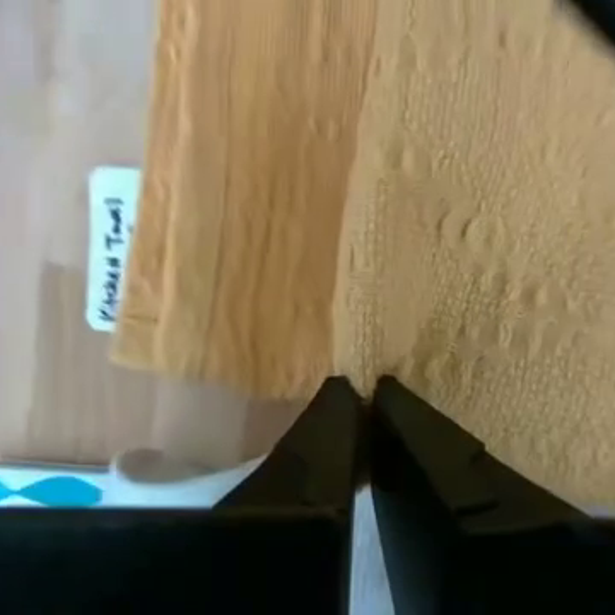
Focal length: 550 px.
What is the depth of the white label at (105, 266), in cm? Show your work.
Real size ≈ 5.1 cm
Edge pixels: (100, 330), (115, 166)
Apparent size = √((115 - 100)² + (330 - 166)²) = 165 px
Depth = focal length × real size / apparent size = 550 × 5.1 / 165 = 17.0 cm
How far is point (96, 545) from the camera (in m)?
0.035
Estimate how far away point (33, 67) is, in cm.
17.2
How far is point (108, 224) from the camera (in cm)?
17.0
